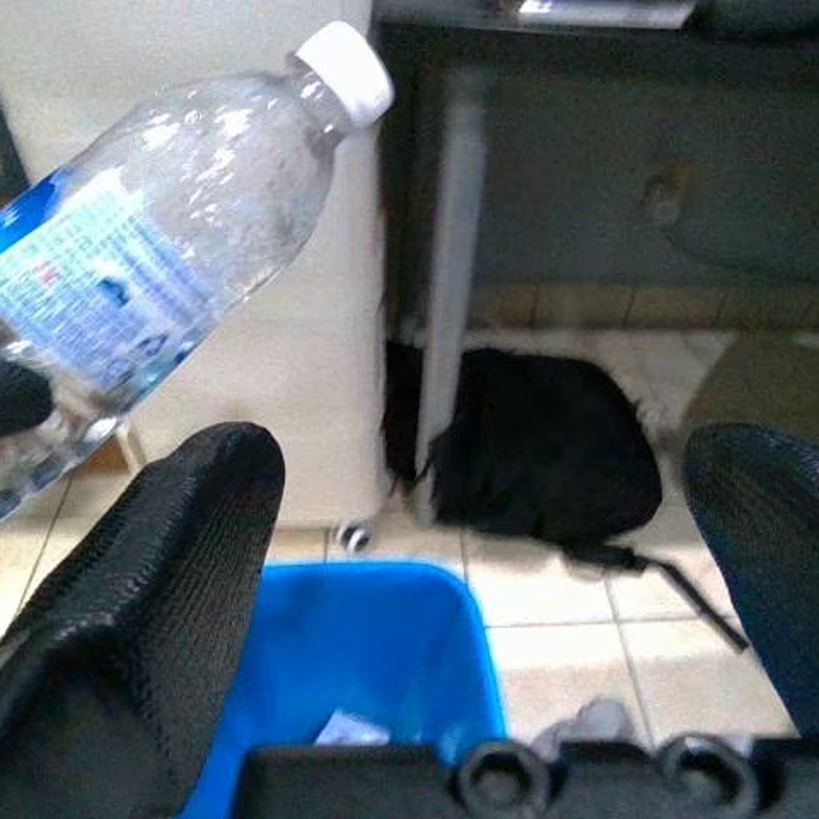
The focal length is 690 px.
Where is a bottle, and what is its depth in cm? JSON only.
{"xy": [152, 220], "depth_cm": 16.7}
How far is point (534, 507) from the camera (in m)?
0.917
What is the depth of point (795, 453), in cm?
8.0
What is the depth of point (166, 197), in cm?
16.8
